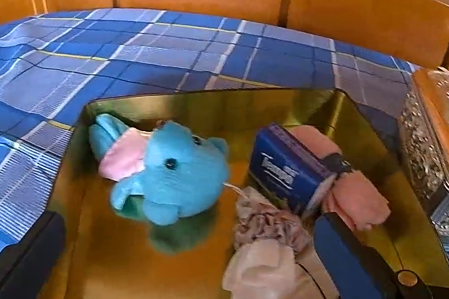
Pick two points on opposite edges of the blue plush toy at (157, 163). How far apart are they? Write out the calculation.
Real span ≈ 7.3 cm
Edges: (150, 222), (162, 124)
Span in the image = √((162 - 150)² + (222 - 124)²) = 99 px
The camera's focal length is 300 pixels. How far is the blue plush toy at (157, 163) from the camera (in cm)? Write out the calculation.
Depth = focal length · real span / span in the image = 300 · 7.3 / 99 = 22.1 cm
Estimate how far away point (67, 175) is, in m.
0.232
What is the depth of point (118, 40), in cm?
51.4
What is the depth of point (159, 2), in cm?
62.5
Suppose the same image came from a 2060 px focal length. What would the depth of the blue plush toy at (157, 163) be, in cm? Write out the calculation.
Depth = focal length · real span / span in the image = 2060 · 7.3 / 99 = 151.9 cm
